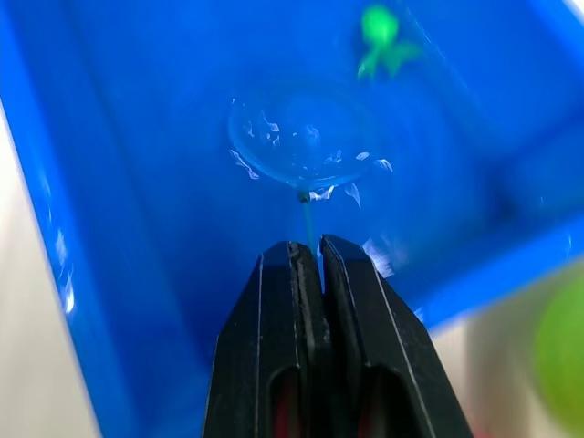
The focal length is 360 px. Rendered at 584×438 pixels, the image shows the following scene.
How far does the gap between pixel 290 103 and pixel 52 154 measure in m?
0.106

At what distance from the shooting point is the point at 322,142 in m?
0.167

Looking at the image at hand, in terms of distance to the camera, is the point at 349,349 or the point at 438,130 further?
the point at 438,130

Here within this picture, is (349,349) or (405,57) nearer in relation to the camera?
(349,349)

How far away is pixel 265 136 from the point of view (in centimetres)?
16.4

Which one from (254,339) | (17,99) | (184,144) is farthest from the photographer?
(184,144)

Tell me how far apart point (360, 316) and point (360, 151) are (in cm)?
11.9

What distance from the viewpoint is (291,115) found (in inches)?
6.66

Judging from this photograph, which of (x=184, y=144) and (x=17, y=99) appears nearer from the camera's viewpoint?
(x=17, y=99)

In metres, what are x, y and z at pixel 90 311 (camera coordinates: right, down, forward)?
(-0.046, 0.022, 0.082)

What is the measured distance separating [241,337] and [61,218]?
0.059 metres

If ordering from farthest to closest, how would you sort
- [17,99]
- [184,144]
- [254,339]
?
[184,144] → [17,99] → [254,339]

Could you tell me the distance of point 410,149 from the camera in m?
0.173

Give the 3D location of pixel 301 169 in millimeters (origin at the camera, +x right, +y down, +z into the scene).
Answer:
(5, -21, 161)

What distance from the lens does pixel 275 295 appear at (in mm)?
67

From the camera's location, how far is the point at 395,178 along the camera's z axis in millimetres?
169

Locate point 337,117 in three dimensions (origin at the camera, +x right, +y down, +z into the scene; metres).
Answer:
(0.022, -0.047, 0.171)

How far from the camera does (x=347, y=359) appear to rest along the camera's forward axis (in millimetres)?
61

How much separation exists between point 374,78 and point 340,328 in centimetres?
15.1

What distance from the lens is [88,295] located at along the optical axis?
8.3 centimetres

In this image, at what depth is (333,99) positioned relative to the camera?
6.84 inches

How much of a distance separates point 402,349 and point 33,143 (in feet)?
0.329

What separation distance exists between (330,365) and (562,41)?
0.471 feet
